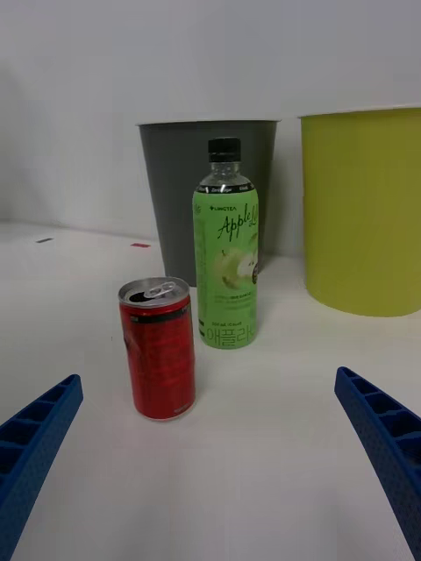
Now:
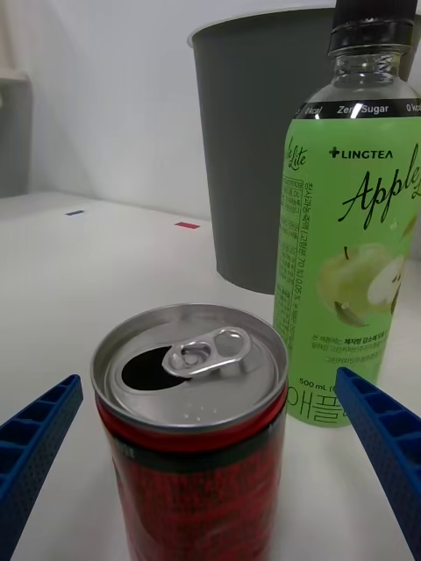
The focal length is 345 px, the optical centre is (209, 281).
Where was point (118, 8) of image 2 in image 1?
[75, 79]
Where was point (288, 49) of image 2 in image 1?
[197, 140]
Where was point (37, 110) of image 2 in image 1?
[0, 152]
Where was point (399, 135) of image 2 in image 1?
[237, 200]
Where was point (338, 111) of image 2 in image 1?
[212, 191]
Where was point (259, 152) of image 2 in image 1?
[186, 197]
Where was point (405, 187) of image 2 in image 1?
[244, 221]
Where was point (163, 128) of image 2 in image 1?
[116, 169]
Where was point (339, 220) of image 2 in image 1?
[218, 238]
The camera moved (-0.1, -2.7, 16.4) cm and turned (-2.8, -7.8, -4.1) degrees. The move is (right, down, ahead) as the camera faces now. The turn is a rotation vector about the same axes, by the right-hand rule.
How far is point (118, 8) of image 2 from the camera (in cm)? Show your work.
Same point in image 1: (75, 79)
Lens distortion: too large to triangulate
Depth by eye ≈ 56.2 cm
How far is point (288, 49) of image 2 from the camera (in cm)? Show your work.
Same point in image 1: (197, 140)
Lens distortion: small
Corrected for the turn = (197, 140) rotated by (2.8, 7.8, 4.1) degrees = (255, 120)
Shift in y = 120 - 49 = 71 px
Pixels from centre = 120 - 281 = -161 px
Depth = (focal length × move down - pixels from centre × move ahead) / shift = (345 × (-2.7) - (-161) × 16.4) / 71 = (-931.5 - (-2640.4)) / 71 = 1708.9 / 71 = 24.1 cm
